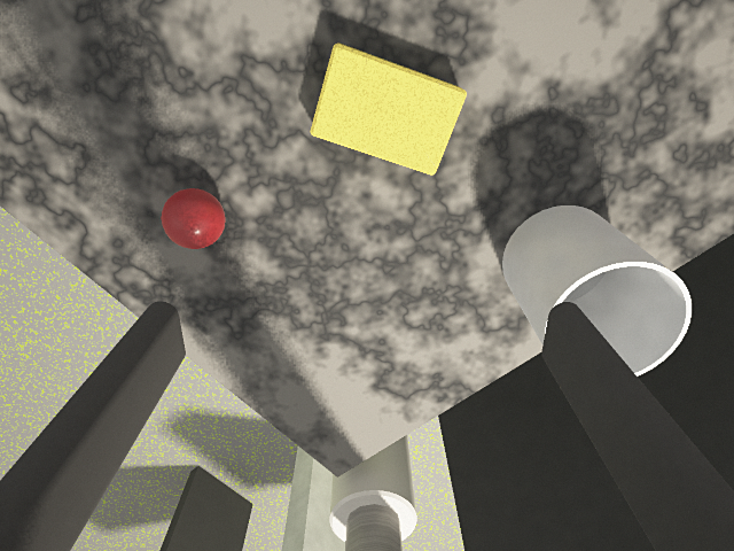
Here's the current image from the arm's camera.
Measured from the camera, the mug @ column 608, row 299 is 37.1 cm away.
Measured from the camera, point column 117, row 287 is 39.2 cm away.
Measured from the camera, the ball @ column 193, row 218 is 32.3 cm away.
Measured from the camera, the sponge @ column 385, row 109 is 30.5 cm away.
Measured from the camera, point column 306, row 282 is 39.2 cm away.
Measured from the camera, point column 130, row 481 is 180.5 cm away.
